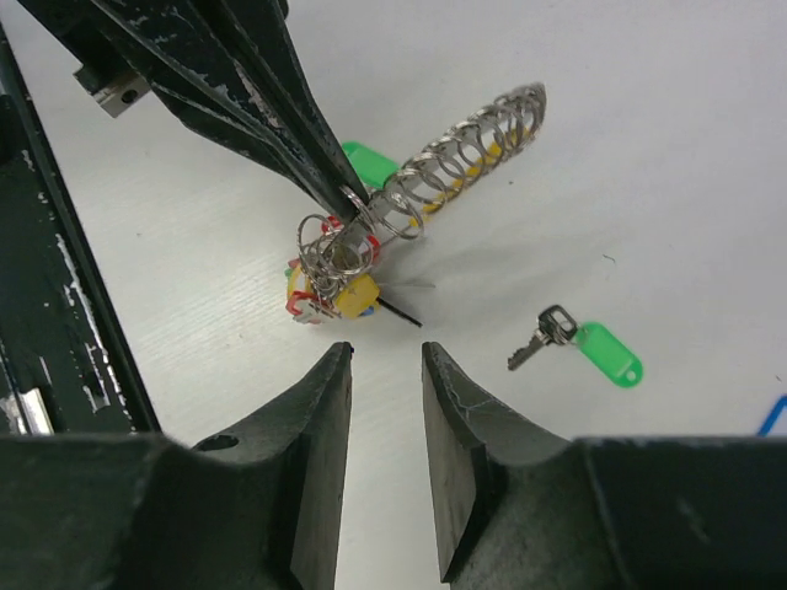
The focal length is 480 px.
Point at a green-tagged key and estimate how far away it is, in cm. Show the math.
Position in the image: (608, 353)
Edges: (581, 326), (637, 382)
Size in the image = sqrt((637 - 581)^2 + (382 - 326)^2) = 79 px
True size: about 4.9 cm
Depth = focal length * true size / size in the image = 480 * 4.9 / 79 = 29.8 cm
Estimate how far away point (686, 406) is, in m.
0.294
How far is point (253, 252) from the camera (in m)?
0.317
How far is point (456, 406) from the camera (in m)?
0.092
